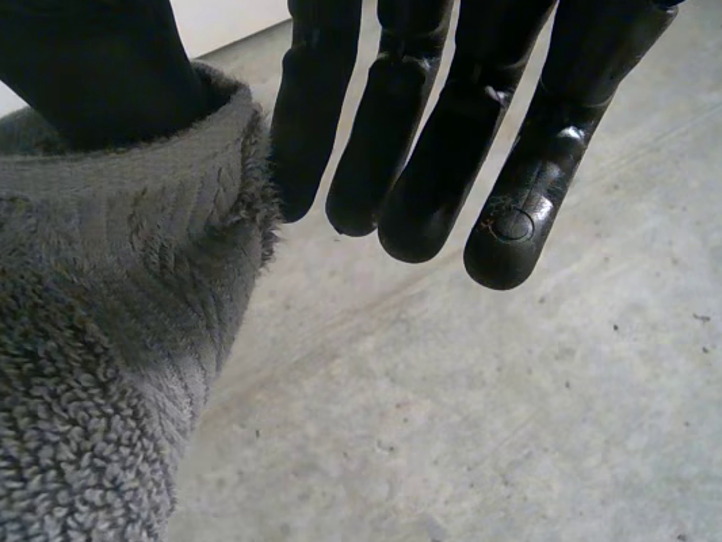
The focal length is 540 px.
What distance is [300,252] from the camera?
832mm

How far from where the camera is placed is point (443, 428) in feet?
2.433

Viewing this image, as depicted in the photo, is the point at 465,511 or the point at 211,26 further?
the point at 211,26

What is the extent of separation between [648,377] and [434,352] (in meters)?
0.311

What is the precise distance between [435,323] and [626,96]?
563mm

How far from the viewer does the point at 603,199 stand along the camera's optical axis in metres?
0.894

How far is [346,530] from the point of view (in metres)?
0.686

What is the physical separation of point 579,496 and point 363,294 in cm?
40.1

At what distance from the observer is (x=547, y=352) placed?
2.593ft

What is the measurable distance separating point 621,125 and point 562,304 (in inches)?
14.36

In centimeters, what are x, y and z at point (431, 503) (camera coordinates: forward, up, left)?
(70.4, -30.6, -9.2)

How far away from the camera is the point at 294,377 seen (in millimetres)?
759

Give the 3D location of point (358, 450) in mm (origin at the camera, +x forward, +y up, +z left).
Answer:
(725, -244, 4)

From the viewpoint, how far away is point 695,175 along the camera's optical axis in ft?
3.017

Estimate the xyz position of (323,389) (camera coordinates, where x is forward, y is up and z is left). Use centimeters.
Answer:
(75.5, -16.8, 5.4)

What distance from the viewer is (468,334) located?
31.33 inches

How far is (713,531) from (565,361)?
276 mm

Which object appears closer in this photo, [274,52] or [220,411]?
[220,411]

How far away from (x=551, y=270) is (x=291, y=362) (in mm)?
424

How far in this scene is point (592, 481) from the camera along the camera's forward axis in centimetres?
72.5

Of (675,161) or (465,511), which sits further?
(675,161)
